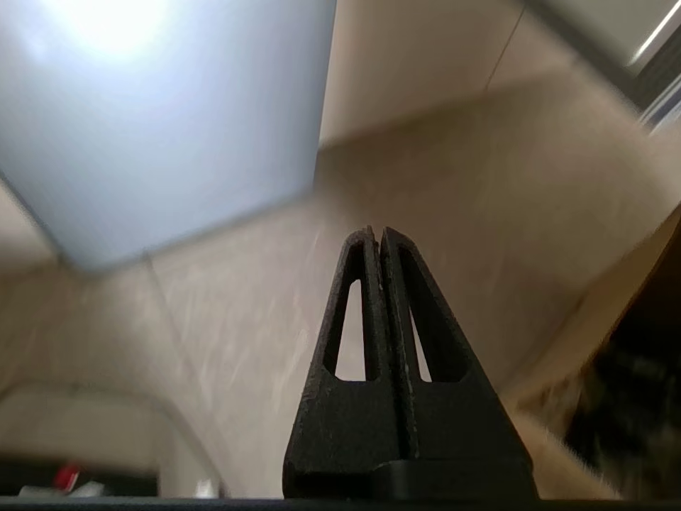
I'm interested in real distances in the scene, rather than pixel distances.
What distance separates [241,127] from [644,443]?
1114mm

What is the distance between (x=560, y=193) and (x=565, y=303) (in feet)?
1.199

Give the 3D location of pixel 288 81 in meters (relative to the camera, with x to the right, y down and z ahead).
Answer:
(-0.102, -0.339, 0.898)

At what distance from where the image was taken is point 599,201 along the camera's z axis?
1.369 meters

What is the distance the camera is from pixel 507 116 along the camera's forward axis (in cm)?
149.2

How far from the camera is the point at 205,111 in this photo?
33.45 inches

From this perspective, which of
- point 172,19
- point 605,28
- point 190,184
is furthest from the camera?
point 190,184

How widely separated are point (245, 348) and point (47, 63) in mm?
651

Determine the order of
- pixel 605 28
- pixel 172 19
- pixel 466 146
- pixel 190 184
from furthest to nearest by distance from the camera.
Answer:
pixel 466 146
pixel 190 184
pixel 172 19
pixel 605 28

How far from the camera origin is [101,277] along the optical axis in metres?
1.081

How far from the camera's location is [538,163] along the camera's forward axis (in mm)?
1411

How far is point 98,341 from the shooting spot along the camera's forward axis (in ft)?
3.308

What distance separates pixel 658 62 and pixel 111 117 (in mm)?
749

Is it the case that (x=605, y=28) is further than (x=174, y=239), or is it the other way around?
(x=174, y=239)

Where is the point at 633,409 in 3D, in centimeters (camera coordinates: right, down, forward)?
(66.6, 35.1, 103.8)

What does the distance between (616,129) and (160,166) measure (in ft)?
4.739

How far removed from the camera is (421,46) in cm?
113.2

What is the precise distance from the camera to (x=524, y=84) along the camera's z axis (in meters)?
1.585

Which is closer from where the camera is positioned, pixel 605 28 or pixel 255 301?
pixel 605 28

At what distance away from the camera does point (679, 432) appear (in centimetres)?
102.0

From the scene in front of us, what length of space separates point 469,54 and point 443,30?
6.69 inches

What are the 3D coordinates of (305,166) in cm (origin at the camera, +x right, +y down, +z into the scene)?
(-8.7, -21.9, 113.8)

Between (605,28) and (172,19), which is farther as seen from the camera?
(172,19)
